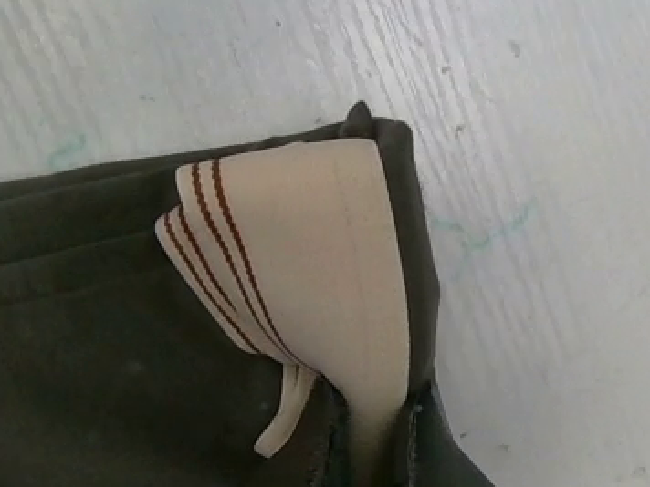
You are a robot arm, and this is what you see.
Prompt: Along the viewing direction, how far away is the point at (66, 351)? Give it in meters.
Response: Roughly 0.152 meters from the viewpoint.

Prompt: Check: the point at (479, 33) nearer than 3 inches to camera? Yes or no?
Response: No.

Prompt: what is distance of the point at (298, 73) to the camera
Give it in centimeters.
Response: 16.0 centimeters, roughly.

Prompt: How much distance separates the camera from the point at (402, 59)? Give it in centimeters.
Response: The camera is 16.2 centimeters from the point at (402, 59).

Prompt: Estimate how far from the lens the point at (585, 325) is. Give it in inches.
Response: The depth is 6.4 inches.

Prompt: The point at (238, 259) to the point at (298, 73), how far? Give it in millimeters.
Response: That's roughly 49 millimeters.

